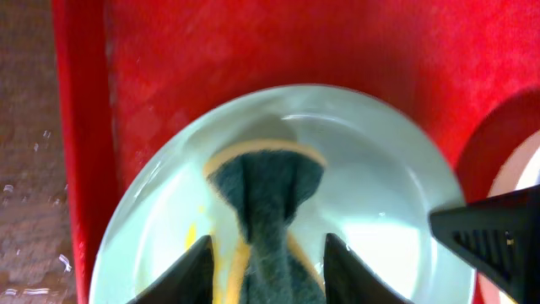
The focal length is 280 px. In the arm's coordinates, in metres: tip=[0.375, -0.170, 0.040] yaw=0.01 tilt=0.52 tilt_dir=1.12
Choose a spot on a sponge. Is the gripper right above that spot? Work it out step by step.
Sponge: pixel (266, 190)
Going straight down, the gripper lands at: (254, 232)
Gap right in the picture ~ 0.005 m
Gap up in the picture ~ 0.017 m
Picture right, in the arm's axes = (cos(yaw), sin(yaw)) = (cos(0.01), sin(0.01)) = (1.000, 0.010)
Picture up, in the arm's axes = (-sin(yaw), cos(yaw)) = (-0.010, 1.000)
Move = gap right * picture right + gap up * picture up = 0.005 * (1.000, 0.010) + 0.017 * (-0.010, 1.000) = (0.005, 0.017) m
Target = tip + move = (0.375, -0.170) + (0.005, 0.017) = (0.380, -0.153) m
Distance to move = sqrt(0.005**2 + 0.017**2) = 0.018 m
Lined up (within 0.02 m)? 0.018 < 0.02, so yes
